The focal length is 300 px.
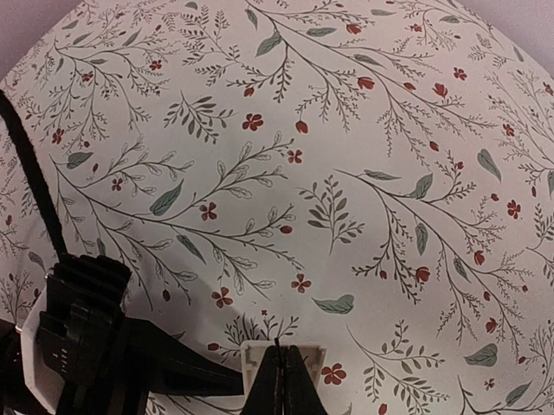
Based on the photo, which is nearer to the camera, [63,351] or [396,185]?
[63,351]

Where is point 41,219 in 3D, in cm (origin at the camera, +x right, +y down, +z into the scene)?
(-22.4, 1.3, 21.6)

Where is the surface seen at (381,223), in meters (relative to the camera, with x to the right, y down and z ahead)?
(0.073, 0.013, 0.202)

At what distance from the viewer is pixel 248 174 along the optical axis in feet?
0.711

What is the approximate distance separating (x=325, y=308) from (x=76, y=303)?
0.156 m

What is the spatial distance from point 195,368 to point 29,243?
212 mm

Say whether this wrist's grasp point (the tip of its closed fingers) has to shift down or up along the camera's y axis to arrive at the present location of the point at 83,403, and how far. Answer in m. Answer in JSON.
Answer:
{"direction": "down", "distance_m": 0.039}

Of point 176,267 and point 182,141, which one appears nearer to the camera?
point 176,267

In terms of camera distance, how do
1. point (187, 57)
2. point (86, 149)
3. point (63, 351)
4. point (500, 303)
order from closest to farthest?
point (63, 351)
point (500, 303)
point (86, 149)
point (187, 57)

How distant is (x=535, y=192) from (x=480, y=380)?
0.173 meters

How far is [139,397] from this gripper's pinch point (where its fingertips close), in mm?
82

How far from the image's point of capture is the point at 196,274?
0.651ft

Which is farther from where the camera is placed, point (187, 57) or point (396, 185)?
point (187, 57)

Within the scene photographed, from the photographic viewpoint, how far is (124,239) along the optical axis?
0.681 ft

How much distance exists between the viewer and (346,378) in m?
0.174

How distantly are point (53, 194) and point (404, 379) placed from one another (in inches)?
13.10

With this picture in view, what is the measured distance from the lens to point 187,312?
0.627ft

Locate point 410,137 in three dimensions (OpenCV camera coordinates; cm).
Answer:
(10.8, -5.6, 21.9)

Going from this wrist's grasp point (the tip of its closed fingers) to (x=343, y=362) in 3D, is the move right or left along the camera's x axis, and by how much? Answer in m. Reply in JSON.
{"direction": "right", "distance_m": 0.042}

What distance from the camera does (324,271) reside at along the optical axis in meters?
0.195

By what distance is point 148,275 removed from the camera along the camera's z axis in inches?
7.85

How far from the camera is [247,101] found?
0.770ft

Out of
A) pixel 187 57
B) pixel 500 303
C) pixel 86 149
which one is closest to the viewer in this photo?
pixel 500 303

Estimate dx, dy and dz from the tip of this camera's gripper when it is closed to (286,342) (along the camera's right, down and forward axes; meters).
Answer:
(0.004, 0.040, 0.090)

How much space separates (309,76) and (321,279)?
0.553 feet

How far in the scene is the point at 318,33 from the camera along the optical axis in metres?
0.255

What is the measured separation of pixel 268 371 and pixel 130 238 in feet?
0.574
